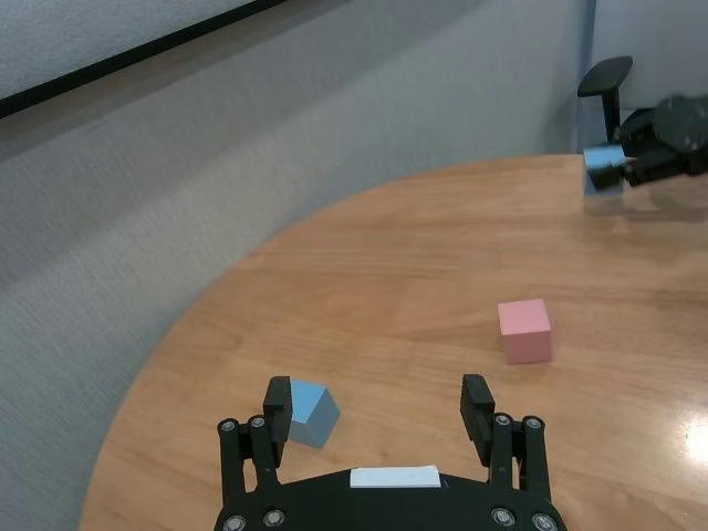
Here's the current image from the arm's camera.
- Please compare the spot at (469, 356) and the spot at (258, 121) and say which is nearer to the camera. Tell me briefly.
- The spot at (469, 356) is nearer.
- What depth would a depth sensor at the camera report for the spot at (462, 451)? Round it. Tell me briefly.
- 26 cm, roughly.
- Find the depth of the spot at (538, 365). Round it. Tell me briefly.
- Estimated at 29 cm.
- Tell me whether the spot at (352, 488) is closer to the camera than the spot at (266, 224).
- Yes.
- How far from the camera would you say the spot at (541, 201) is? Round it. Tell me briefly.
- Somewhere near 44 cm.
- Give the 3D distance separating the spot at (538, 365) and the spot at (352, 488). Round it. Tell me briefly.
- The distance is about 22 cm.
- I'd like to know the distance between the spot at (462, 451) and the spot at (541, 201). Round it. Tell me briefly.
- Approximately 28 cm.
